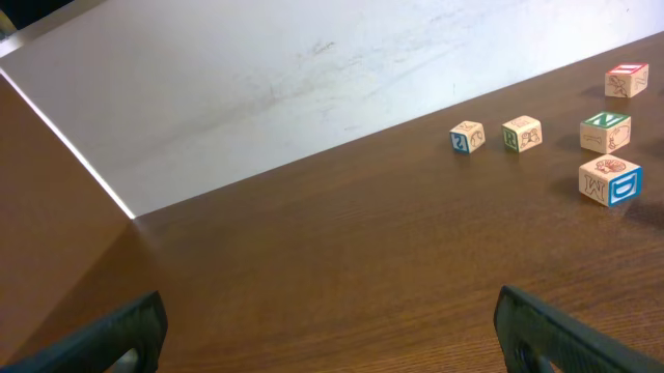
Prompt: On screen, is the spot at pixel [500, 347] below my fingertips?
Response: Yes.

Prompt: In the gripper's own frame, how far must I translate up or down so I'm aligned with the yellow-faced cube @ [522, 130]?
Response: The up/down move of the end effector in its own frame that lines it up with the yellow-faced cube @ [522, 130] is 3.9 cm down.

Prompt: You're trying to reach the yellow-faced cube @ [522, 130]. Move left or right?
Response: With respect to the fingers, the yellow-faced cube @ [522, 130] is located on the right.

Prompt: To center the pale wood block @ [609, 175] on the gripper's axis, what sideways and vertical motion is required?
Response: The sideways and vertical offset from the gripper's axis to the pale wood block @ [609, 175] is 23.3 cm right and 4.2 cm down.

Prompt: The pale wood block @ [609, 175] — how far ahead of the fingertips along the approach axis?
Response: In the gripper's forward direction, the gap from the tips to the pale wood block @ [609, 175] measures 18.6 cm.

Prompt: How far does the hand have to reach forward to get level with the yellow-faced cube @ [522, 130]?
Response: The forward offset of the yellow-faced cube @ [522, 130] from the gripper's fingertips along the gripper's pointing direction is 30.9 cm.

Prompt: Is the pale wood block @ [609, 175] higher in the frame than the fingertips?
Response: Yes.

